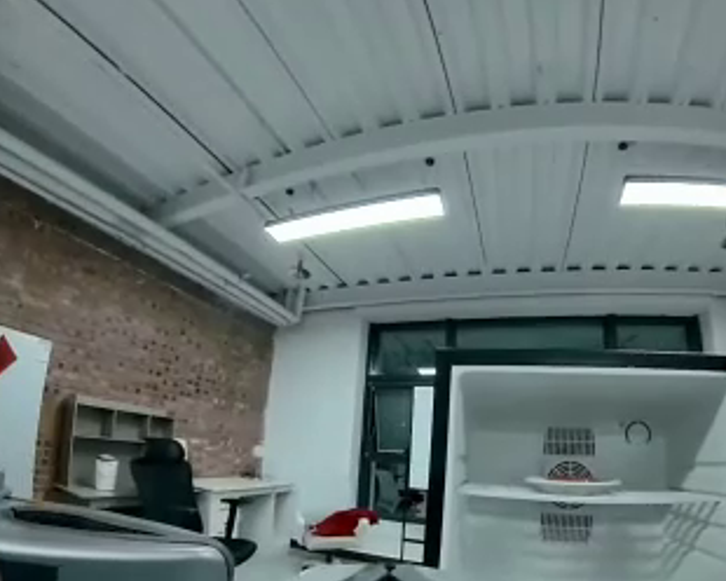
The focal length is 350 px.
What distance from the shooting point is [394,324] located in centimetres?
408.6

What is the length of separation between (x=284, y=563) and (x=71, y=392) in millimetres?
2344

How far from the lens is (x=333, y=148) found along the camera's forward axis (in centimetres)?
220.5

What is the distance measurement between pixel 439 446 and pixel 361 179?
91.82 inches

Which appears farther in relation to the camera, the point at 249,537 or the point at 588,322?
the point at 588,322

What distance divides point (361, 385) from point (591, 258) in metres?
2.620

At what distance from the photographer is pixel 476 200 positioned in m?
2.539

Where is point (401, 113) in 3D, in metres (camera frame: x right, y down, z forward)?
(0.201, -1.008, 2.006)

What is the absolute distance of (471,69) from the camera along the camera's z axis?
5.485ft

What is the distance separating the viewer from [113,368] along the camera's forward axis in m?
2.400

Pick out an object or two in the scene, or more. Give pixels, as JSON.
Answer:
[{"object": "plate", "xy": [574, 486]}]

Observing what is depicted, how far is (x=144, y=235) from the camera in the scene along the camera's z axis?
2551 mm

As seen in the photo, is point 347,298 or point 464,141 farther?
point 347,298

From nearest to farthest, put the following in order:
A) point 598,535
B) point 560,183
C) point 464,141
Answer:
point 598,535 < point 464,141 < point 560,183

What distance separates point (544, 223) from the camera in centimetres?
262.9

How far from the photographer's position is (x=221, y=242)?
3302mm

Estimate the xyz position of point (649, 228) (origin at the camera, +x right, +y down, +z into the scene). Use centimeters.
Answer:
(219.3, -61.8, 234.1)

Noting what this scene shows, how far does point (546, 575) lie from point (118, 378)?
2.987 meters
